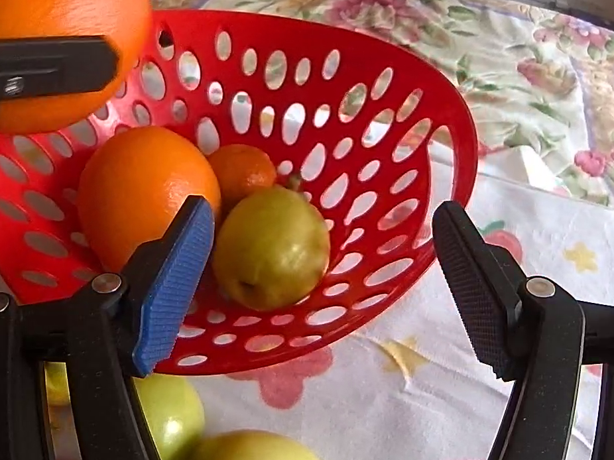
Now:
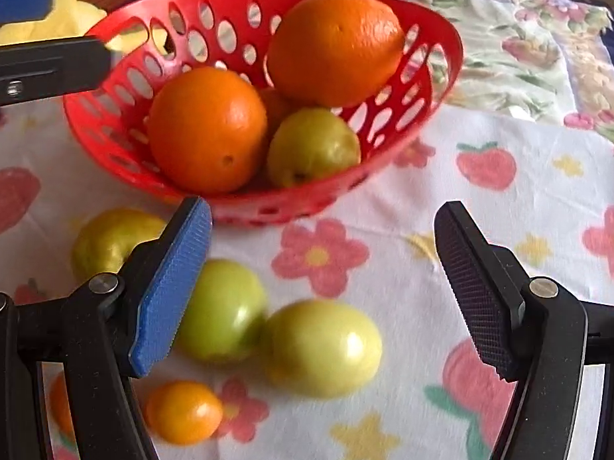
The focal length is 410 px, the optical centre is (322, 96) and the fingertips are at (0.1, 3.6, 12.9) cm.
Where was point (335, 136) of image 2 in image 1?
[295, 236]
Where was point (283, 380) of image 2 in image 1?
out of view
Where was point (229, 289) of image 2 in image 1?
[164, 402]
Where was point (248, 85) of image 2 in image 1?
[202, 144]
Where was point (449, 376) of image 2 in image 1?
out of view
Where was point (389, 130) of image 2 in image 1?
[370, 223]
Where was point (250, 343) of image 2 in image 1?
out of view
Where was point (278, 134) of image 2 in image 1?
[228, 222]
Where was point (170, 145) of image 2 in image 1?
[101, 215]
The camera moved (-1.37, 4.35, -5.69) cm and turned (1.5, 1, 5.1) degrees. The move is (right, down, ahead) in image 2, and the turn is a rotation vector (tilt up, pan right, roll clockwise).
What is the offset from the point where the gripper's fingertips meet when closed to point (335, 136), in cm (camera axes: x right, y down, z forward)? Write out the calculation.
Match in image 1: (295, 236)
Lens distortion: small
Without the rotation = (295, 236) rotated by (-1.5, -1, -5.1) degrees = (301, 250)
Disparity in y = 250 − 136 = 114 px
Pixels from centre = 250 − 96 = 154 px
Depth = (focal length × move down − pixels from centre × move ahead) / disparity = (410 × 4.35 − 154 × (-5.69)) / 114 = (1783.5 − (-876.26)) / 114 = 2659.76 / 114 = 23.3 cm
Right of the camera = (x − centre x) × depth / focal length = (335 − 322) × 23.3 / 410 = 0.7 cm
Down from the camera = (y − centre y) × depth / focal length = (136 − 96) × 23.3 / 410 = 2.3 cm
Offset = (right, down, depth) − fingertips = (0.7, 2.3, 23.3) − (0.1, 3.6, 12.9) = (0.6, -1.3, 10.4) cm
Between the fingers? no
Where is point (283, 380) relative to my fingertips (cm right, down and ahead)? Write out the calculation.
Match in image 1: out of view, so can't triangulate
Depth ≈ 14.4 cm
Right of the camera ≈ -1.7 cm
Down from the camera ≈ 12.2 cm
Offset = (right, down, depth) − fingertips = (-1.7, 12.2, 14.4) − (0.1, 3.6, 12.9) = (-1.8, 8.6, 1.5) cm
Between the fingers? no
